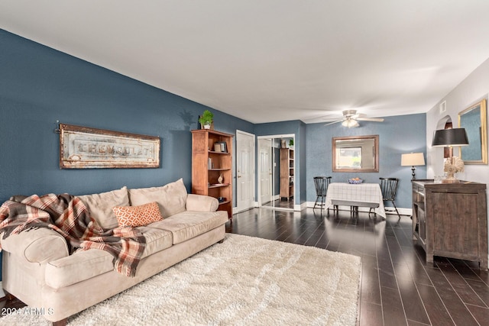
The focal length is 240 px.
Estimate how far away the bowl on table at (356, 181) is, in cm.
584.4
